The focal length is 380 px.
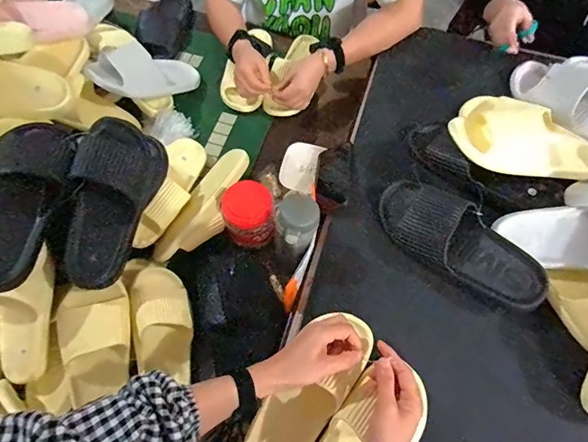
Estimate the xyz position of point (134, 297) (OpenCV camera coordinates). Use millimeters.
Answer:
(-261, 125, 623)

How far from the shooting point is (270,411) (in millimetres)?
540

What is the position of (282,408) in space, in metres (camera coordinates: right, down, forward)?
(-0.017, 0.265, 0.540)

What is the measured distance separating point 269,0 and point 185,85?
0.30m

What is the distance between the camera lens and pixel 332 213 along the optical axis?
2.221 ft

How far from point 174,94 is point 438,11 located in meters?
1.79

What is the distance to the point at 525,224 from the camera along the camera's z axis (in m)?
0.61

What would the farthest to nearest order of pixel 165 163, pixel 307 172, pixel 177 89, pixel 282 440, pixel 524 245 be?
pixel 177 89
pixel 307 172
pixel 165 163
pixel 524 245
pixel 282 440

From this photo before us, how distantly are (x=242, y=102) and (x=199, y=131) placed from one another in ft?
0.40

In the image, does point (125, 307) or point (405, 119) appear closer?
point (125, 307)

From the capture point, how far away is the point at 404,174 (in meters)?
0.67

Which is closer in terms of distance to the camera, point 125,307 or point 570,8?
point 125,307

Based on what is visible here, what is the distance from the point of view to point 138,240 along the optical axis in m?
0.68

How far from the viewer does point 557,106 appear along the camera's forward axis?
28.56 inches

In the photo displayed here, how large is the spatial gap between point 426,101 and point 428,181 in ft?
0.69

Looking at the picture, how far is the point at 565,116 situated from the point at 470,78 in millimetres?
190

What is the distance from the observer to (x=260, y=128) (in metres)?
0.89

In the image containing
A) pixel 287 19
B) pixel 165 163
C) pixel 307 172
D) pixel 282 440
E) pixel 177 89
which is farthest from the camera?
pixel 287 19

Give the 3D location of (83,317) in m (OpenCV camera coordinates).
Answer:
(-0.320, 0.147, 0.579)

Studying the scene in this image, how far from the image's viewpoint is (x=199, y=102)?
876 mm

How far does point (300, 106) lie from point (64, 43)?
1.566ft

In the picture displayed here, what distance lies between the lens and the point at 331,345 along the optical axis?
51.4cm

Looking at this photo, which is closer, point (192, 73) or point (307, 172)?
point (307, 172)
